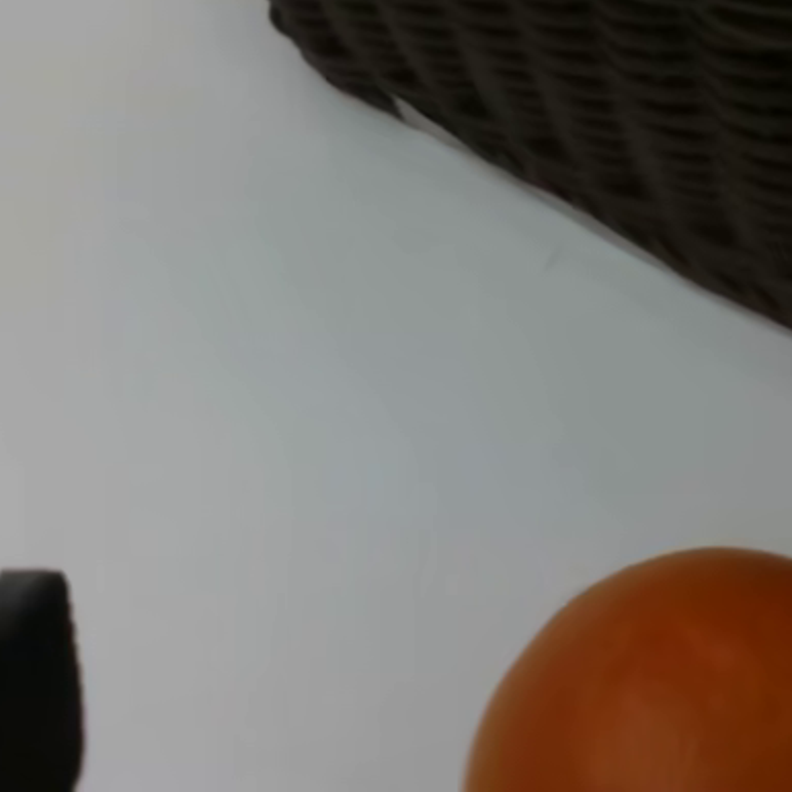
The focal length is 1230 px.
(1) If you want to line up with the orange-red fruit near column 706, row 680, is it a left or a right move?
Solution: From what I can see, right.
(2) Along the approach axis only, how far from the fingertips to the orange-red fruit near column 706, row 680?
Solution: 1.2 cm or so.
